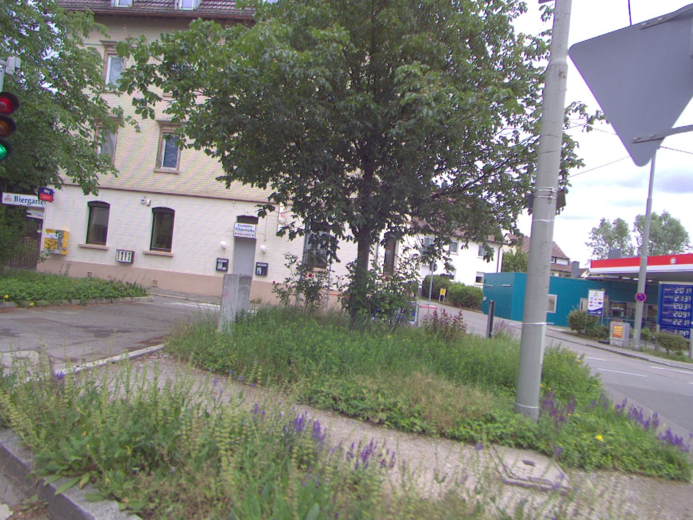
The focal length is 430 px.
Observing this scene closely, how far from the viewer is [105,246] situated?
64.6 ft

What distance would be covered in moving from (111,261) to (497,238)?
682 inches

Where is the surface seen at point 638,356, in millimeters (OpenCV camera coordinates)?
(12305, 3901, 17364)

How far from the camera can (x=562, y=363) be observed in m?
6.60

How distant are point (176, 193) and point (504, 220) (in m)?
15.2

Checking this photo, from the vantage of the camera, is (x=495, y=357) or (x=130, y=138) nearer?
(x=495, y=357)

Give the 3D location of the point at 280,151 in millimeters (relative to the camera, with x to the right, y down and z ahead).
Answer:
(-991, -1592, 6618)

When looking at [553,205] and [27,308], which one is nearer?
[553,205]

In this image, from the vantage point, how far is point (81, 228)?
19.8 metres

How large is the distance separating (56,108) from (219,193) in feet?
31.7

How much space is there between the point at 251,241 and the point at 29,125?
32.1 ft

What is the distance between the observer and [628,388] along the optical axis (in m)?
9.03

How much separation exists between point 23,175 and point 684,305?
2486cm

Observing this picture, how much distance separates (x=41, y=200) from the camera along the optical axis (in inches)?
768

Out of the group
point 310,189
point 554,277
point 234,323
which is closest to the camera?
point 554,277

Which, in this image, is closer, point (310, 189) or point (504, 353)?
point (504, 353)

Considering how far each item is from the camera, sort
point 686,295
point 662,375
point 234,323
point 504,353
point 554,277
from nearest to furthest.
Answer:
point 554,277
point 234,323
point 504,353
point 662,375
point 686,295

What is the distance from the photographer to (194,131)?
240 inches

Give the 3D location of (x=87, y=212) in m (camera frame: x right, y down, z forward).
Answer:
(-11.63, -2.03, 19.88)

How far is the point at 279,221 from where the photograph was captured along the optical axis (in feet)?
57.9

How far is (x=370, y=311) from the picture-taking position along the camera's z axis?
25.6ft

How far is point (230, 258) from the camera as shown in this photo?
741 inches

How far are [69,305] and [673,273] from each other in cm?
3174
